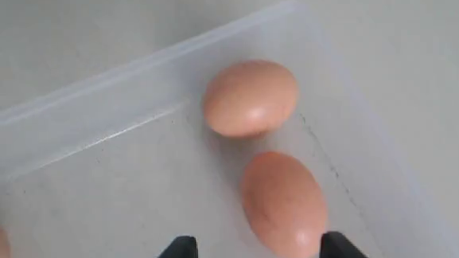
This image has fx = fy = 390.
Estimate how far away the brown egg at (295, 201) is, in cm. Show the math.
Real size ≈ 4.1 cm
Edge pixels: (248, 219), (321, 192)
Apparent size = √((321 - 248)² + (219 - 192)²) = 78 px
Depth = focal length · real size / apparent size = 390 · 4.1 / 78 = 20.5 cm
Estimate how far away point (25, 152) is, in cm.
22.8
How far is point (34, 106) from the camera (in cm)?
23.6
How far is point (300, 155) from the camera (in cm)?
25.6
